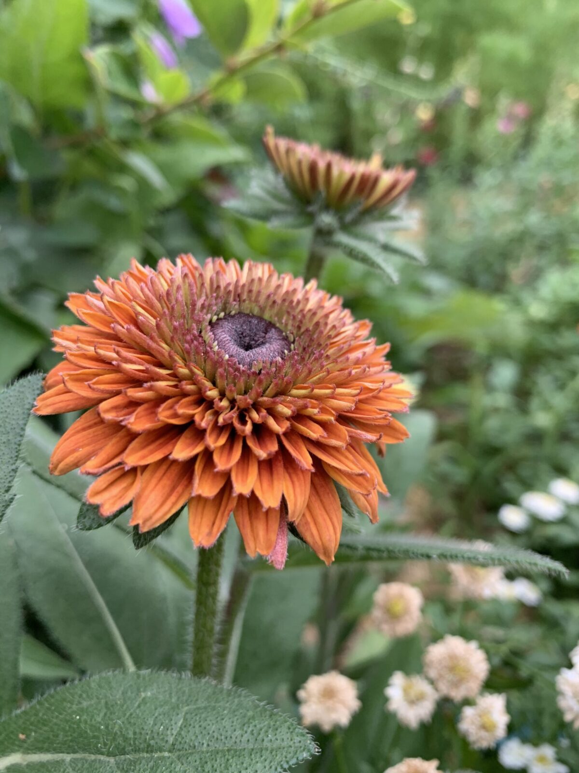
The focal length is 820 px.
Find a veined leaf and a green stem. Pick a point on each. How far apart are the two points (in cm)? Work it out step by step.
Veined leaf: at (427, 552), depth ≈ 16.9 cm
Green stem: at (206, 608), depth ≈ 17.2 cm
Difference across the image ≈ 4.8 cm
Depth difference = 17.2 - 16.9 = 0.3 cm
Distance = √(difference across the image² + depth difference²) = √(4.8² + 0.3²) = 4.8 cm
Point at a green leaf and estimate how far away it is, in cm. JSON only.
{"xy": [96, 586], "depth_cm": 20.5}
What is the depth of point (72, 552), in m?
0.204
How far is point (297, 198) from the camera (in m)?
0.225
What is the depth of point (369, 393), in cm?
16.0
